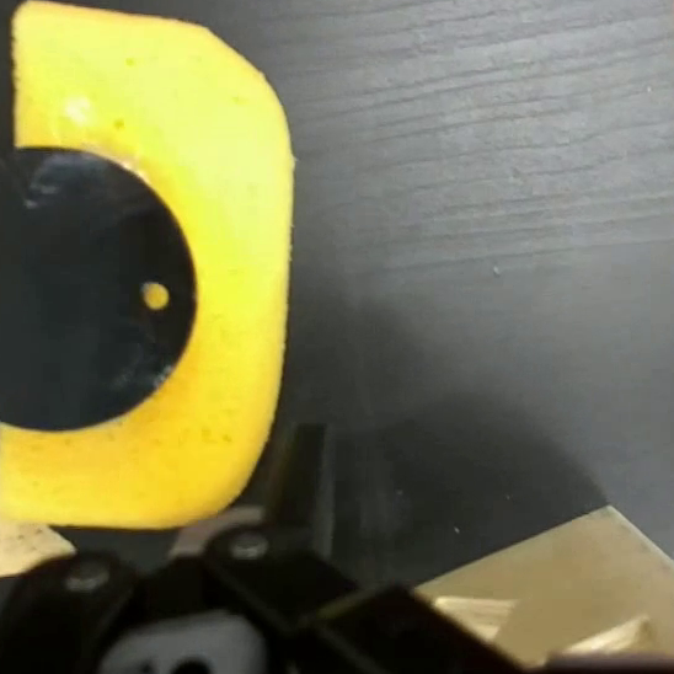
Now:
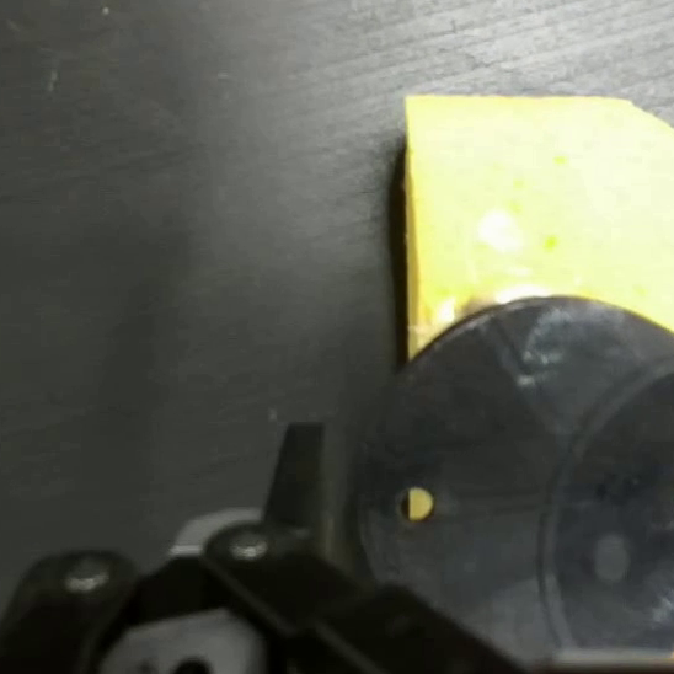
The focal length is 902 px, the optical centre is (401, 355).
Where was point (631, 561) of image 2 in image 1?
[98, 343]
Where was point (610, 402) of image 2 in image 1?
[92, 228]
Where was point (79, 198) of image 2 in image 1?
out of view
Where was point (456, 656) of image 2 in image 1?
on the gripper
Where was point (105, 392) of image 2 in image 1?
out of view
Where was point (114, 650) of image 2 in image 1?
on the gripper
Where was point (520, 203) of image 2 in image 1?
[97, 91]
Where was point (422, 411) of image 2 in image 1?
out of view
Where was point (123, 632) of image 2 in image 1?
on the gripper
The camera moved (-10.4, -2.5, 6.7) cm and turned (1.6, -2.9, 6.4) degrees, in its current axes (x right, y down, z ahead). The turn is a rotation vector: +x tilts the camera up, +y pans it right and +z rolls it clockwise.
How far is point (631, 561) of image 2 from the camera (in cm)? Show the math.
Same point in image 1: (98, 343)
Lens distortion: small
Without the rotation = (98, 343) rotated by (-1.6, 2.9, -6.4) degrees = (150, 399)
Disparity in x = 150 − 631 = -481 px
Pixels from centre = 150 − 401 = -251 px
Depth = (focal length × move right − pixels from centre × move ahead) / disparity = (902 × (-10.4) − (-251) × 6.7) / (-481) = (-9380.8 − (-1681.7)) / (-481) = -7699.1 / (-481) = 16.0 cm
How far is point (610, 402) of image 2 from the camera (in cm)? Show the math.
Same point in image 1: (92, 228)
Lens distortion: small
Without the rotation = (92, 228) rotated by (-1.6, 2.9, -6.4) degrees = (132, 287)
Disparity in x = 132 − 610 = -478 px
Pixels from centre = 132 − 401 = -269 px
Depth = (focal length × move right − pixels from centre × move ahead) / disparity = (902 × (-10.4) − (-269) × 6.7) / (-478) = (-9380.8 − (-1802.3)) / (-478) = -7578.5 / (-478) = 15.9 cm
